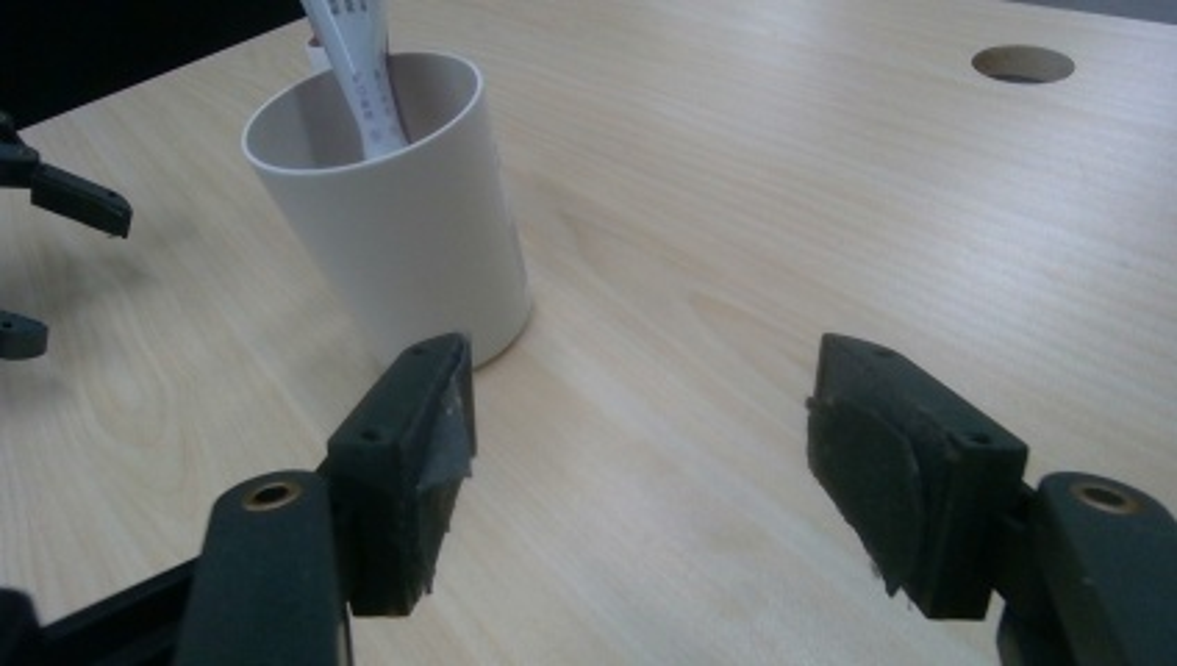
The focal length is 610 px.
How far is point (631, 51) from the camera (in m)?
0.42
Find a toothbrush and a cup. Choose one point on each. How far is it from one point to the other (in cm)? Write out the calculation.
Toothbrush: pixel (353, 59), depth ≈ 17.9 cm
Cup: pixel (398, 217), depth ≈ 18.0 cm
Gap in the image plane ≈ 4.9 cm
Depth gap = 18.0 - 17.9 = 0.1 cm
Total distance = √(gap in the image plane² + depth gap²) = √(4.9² + 0.1²) = 4.9 cm
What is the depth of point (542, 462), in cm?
20.5
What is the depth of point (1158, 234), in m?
0.24
